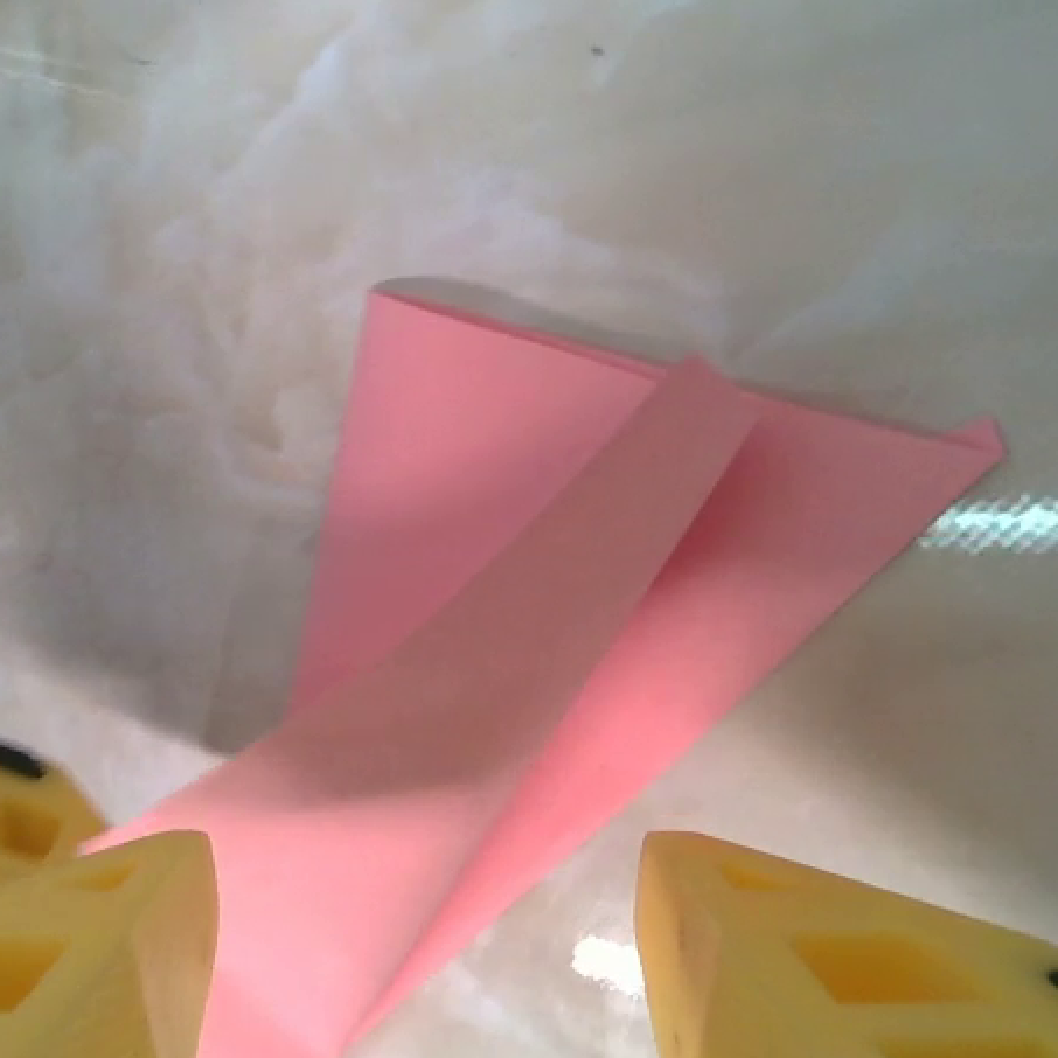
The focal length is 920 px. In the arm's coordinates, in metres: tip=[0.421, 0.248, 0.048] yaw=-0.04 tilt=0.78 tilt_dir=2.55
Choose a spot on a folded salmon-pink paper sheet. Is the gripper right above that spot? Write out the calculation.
Folded salmon-pink paper sheet: pixel (538, 634)
Spot straight below the gripper: (609, 777)
Offset right in the image ≈ -0.002 m
Offset up in the image ≈ 0.022 m
Image right, in the arm's axes = (cos(yaw), sin(yaw)) = (cos(-0.04), sin(-0.04)) = (0.999, -0.040)
Image up, in the arm's axes = (-sin(yaw), cos(yaw)) = (0.040, 0.999)
Move = offset right · image right + offset up · image up = -0.002 · (0.999, -0.040) + 0.022 · (0.040, 0.999) = (-0.001, 0.022) m
New position = tip + move = (0.421, 0.248) + (-0.001, 0.022) = (0.420, 0.270) m
Length of the move = √((-0.001)² + 0.022²) = 0.022 m
Lined up (within 0.02 m)? 0.022 ≥ 0.02, so no
